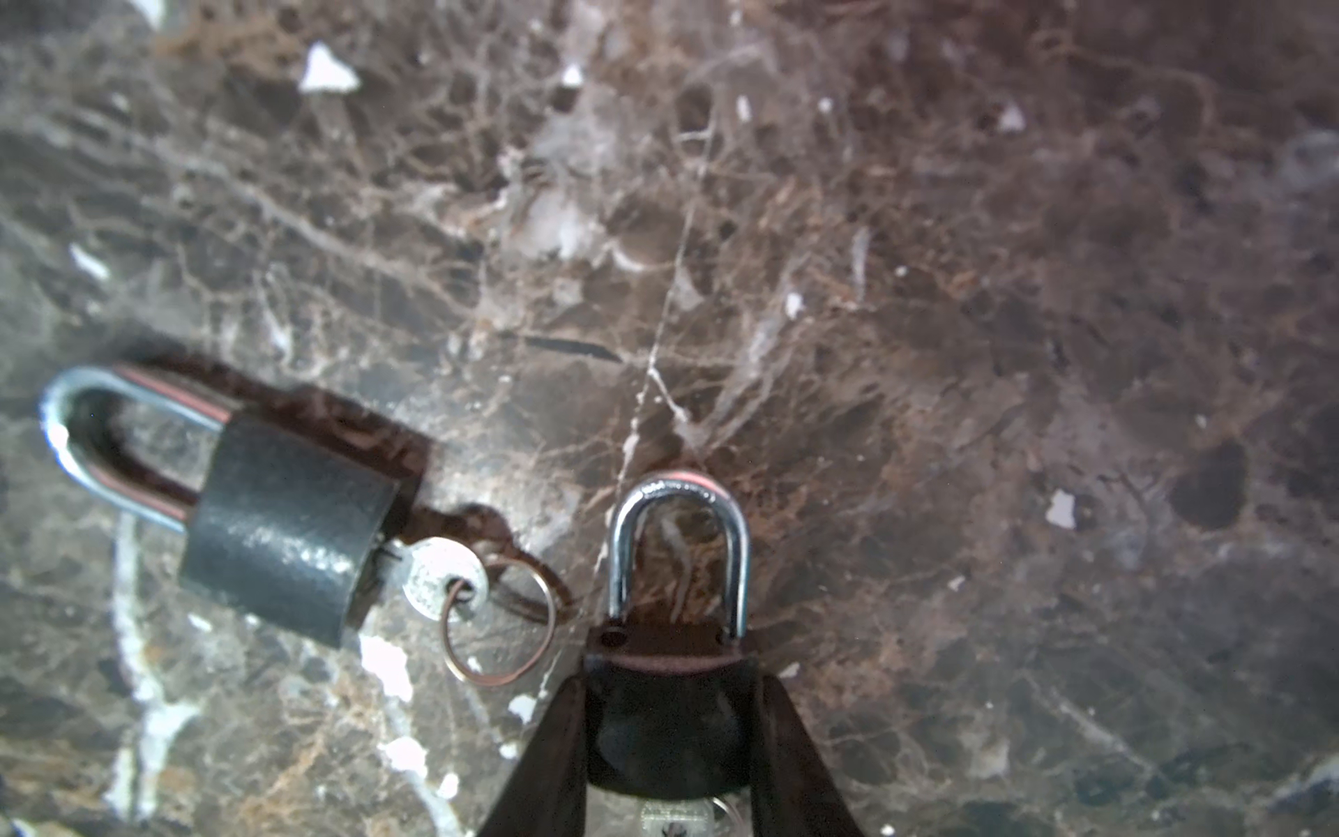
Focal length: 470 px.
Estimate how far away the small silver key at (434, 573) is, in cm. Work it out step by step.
Actual size ≈ 1.5 cm
Edge pixels: (404, 584), (481, 558)
Size in pixels = sqrt((481 - 404)^2 + (584 - 558)^2) = 81 px
Distance = focal length * actual size / size in pixels = 470 * 1.5 / 81 = 8.7 cm
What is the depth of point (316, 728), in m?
0.098
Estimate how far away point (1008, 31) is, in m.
0.075
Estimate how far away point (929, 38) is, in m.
0.075
